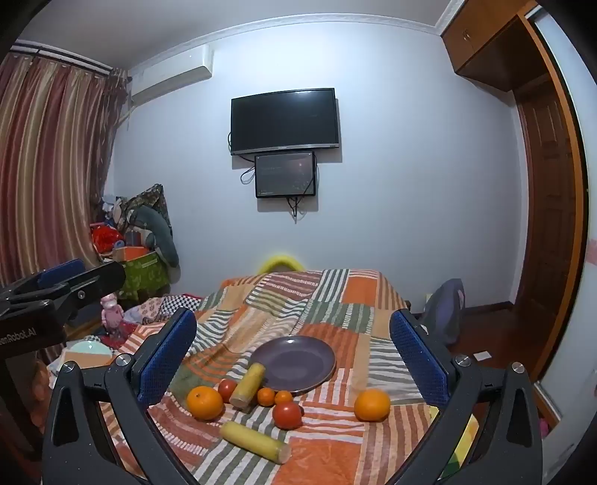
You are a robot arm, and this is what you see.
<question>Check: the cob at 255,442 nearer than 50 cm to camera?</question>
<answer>yes</answer>
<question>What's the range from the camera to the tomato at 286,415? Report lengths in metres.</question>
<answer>about 0.283 m</answer>
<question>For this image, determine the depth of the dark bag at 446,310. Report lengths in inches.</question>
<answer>about 47.5 in</answer>
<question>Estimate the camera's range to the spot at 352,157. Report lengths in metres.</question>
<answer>about 1.373 m</answer>
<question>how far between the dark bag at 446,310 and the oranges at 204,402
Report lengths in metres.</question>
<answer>about 1.463 m</answer>
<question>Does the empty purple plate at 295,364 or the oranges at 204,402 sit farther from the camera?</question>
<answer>the empty purple plate</answer>
